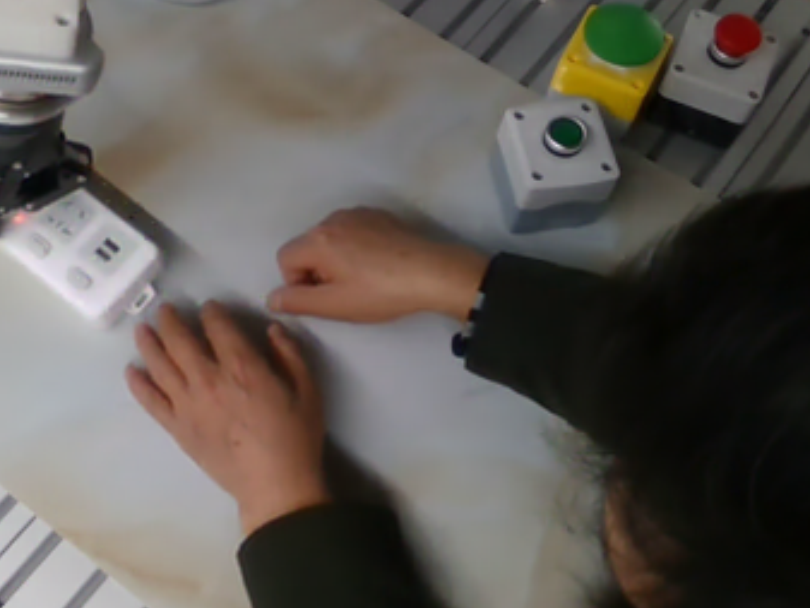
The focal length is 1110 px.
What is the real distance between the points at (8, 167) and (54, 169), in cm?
4.3
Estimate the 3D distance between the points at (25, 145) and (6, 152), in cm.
1.3
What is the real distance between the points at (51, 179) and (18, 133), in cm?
11.2
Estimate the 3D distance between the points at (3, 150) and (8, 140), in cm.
1.0
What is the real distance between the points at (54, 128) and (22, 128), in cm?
2.5
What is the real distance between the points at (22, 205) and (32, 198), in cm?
0.8
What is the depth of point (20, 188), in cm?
73.1
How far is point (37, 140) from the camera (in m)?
0.666
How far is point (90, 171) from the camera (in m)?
0.730
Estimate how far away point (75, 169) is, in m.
0.731
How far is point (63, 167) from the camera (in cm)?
74.6
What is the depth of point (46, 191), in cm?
74.8
